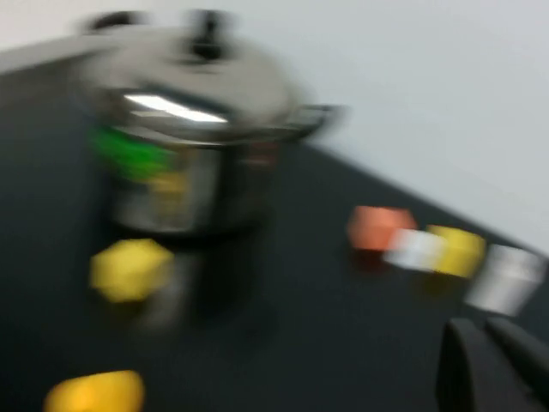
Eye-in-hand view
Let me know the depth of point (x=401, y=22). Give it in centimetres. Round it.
62 centimetres
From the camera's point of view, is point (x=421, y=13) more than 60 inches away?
no
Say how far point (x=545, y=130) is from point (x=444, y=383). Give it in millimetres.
553 millimetres
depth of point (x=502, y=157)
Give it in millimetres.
618 millimetres
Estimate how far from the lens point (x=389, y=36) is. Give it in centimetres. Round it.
63 centimetres
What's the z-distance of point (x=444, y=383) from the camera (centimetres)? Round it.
11 centimetres
